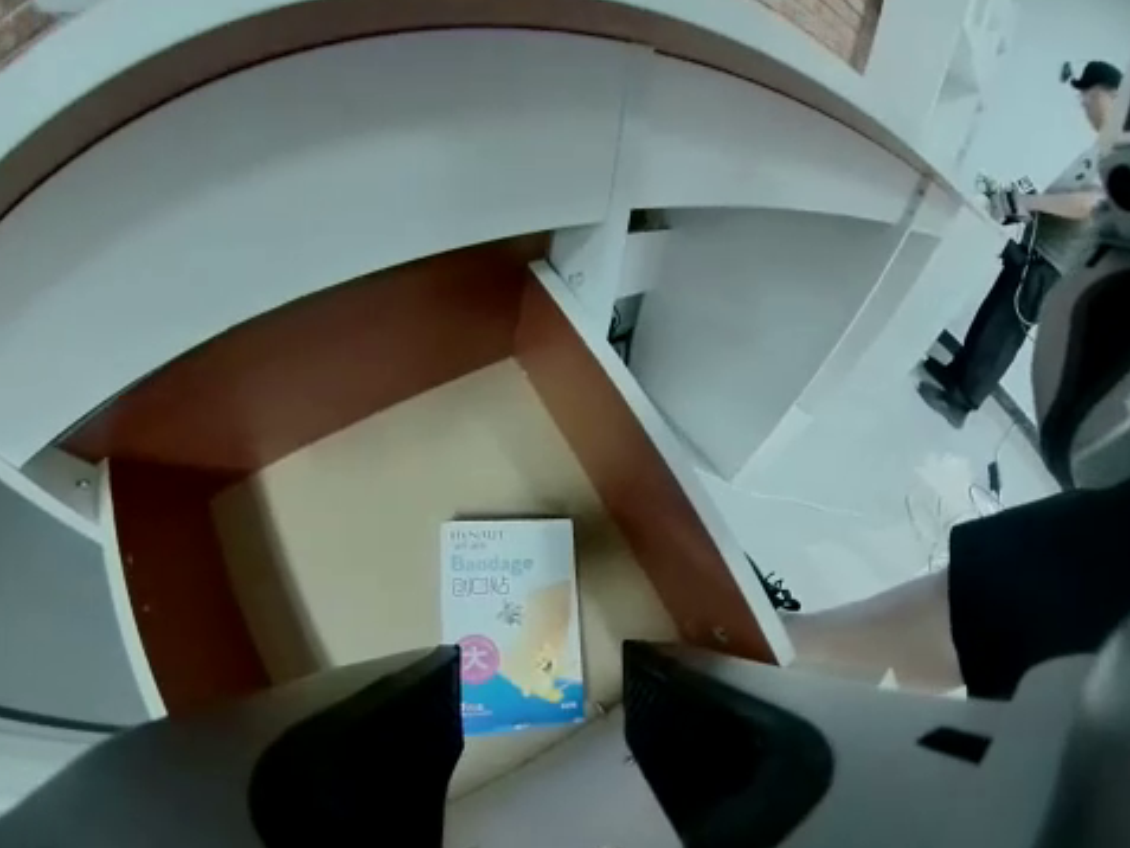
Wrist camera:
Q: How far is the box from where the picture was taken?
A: Around 21.5 cm
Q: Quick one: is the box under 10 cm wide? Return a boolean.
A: True
